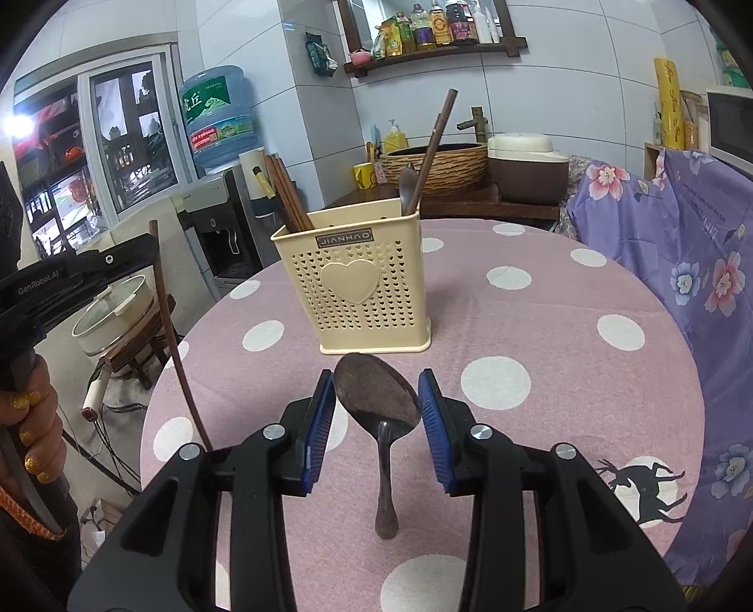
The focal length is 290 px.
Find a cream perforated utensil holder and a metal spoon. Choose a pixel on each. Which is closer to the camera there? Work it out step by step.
Cream perforated utensil holder: at (358, 287), depth ~ 28.0 cm
Metal spoon: at (379, 405), depth ~ 11.2 cm
Comparison: 11.2 < 28.0
Closer: metal spoon
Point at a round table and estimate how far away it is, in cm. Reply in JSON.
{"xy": [541, 330], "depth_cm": 30.0}
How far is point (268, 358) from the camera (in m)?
0.359
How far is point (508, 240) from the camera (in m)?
0.509
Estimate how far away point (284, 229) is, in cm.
28.9
